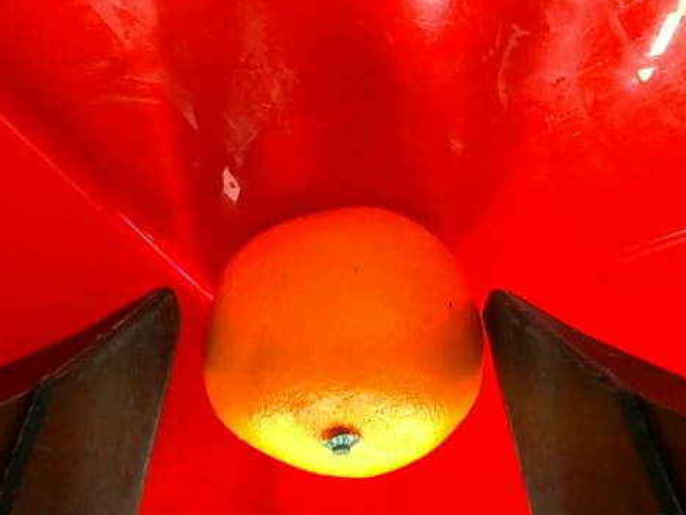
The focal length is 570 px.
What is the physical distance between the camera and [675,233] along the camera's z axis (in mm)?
165

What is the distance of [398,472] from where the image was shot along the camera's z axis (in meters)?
0.172

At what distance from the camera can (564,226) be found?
6.45 inches

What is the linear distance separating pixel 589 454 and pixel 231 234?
111mm

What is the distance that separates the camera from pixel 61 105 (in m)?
0.138

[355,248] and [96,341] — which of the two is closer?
[96,341]

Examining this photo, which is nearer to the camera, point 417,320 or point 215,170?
point 417,320

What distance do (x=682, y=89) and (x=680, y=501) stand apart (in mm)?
104

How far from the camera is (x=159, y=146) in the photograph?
145 millimetres

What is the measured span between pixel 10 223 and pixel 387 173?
0.094 m

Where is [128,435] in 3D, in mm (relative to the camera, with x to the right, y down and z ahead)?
(-43, 36, 115)

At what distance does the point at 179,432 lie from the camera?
0.532 ft

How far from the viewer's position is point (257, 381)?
127 mm

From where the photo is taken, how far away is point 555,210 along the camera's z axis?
16.0 centimetres

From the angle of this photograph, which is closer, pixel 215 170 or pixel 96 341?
pixel 96 341

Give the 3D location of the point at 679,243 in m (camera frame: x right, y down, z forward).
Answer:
(0.099, -0.004, 0.165)

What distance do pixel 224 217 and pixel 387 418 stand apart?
0.244 feet

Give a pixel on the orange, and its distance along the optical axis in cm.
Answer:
(343,341), 12.1 cm
